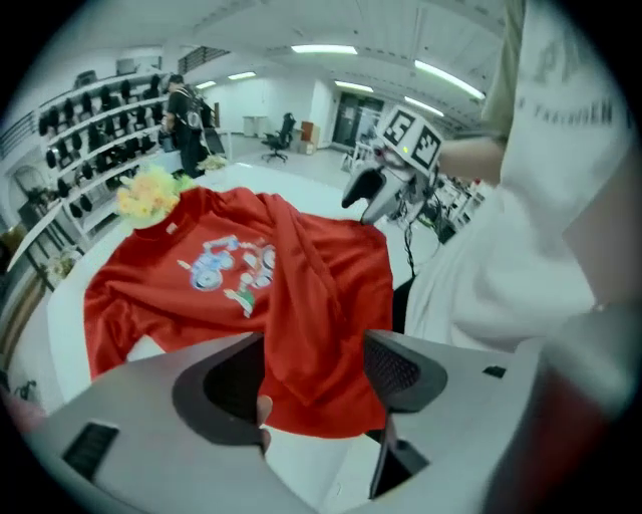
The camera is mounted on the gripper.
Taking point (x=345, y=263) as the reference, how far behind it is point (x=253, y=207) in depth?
about 0.050 m
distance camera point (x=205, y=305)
about 0.147 m
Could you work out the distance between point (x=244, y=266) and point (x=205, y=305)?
about 0.081 m
